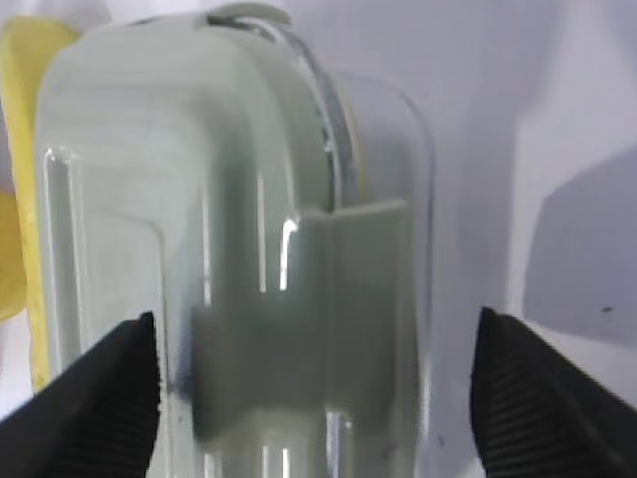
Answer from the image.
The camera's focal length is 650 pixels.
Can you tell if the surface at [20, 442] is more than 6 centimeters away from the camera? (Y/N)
Y
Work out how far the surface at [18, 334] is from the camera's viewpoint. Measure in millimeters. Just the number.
373
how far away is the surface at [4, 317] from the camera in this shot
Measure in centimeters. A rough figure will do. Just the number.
33
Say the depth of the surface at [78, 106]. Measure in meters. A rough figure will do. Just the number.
0.13
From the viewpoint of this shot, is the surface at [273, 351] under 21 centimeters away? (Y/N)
Y
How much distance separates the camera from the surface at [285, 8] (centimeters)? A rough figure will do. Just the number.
18
